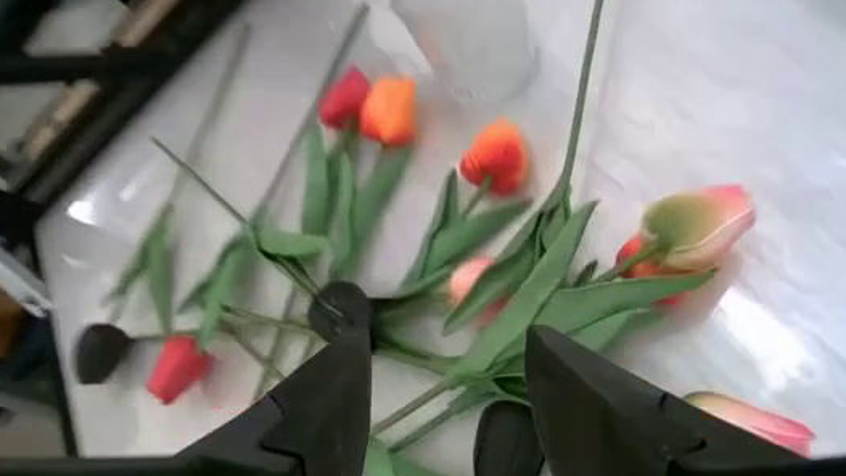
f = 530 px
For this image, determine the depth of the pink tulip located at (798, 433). 183 millimetres
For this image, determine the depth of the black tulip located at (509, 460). 233 millimetres
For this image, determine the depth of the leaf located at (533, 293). 242 millimetres
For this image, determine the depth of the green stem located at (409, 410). 286 millimetres
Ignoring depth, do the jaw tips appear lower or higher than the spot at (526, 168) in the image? Lower
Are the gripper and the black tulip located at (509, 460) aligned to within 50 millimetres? Nope
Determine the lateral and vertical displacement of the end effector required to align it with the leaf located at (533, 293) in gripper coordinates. Right 50 millimetres and down 43 millimetres
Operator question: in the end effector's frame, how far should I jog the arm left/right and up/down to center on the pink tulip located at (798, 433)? Right 129 millimetres and down 65 millimetres
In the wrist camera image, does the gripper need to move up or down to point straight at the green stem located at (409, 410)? Down
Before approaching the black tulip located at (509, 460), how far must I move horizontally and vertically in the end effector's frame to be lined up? Right 37 millimetres and down 109 millimetres
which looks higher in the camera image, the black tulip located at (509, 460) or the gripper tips The gripper tips
